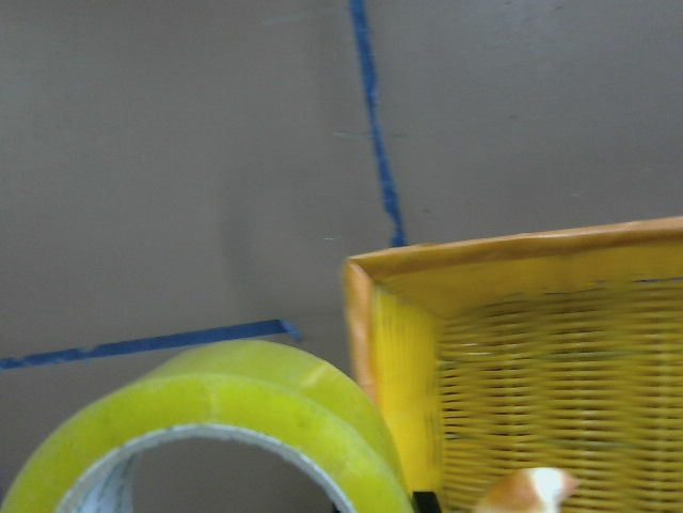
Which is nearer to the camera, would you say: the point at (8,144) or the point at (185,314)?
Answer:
the point at (185,314)
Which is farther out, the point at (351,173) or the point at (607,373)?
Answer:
the point at (351,173)
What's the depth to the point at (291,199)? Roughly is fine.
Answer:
0.34 metres
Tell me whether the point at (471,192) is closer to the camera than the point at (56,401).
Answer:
yes
